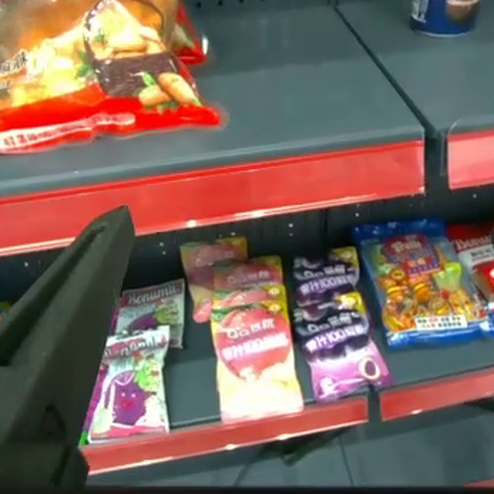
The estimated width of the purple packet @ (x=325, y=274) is 10 cm.
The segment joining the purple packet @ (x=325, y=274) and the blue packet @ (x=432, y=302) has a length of 17 cm.
